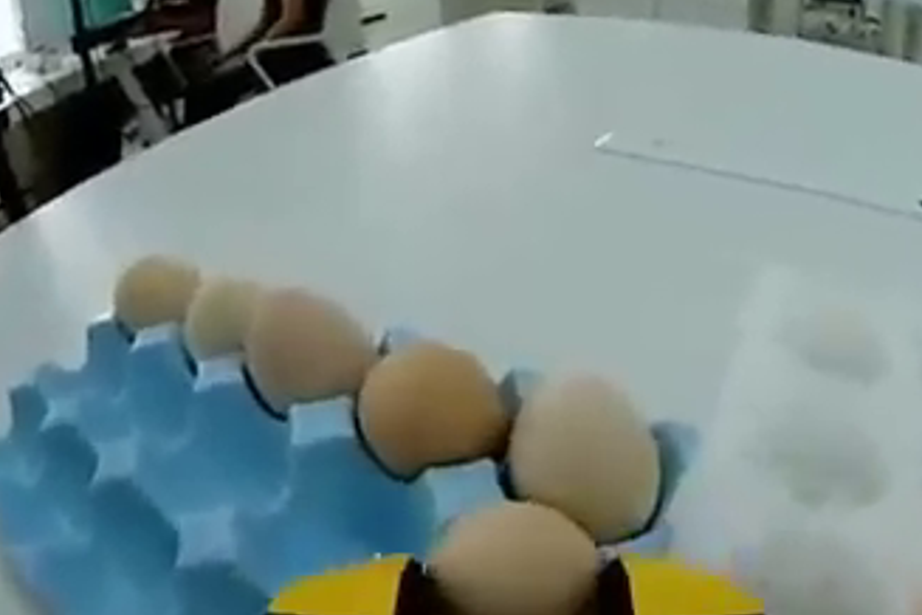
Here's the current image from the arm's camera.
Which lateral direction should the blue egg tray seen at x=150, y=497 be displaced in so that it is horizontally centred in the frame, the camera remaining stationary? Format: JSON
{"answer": "right"}
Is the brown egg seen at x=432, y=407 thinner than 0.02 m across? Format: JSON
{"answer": false}
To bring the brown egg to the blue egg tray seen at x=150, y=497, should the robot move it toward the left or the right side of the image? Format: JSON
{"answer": "left"}
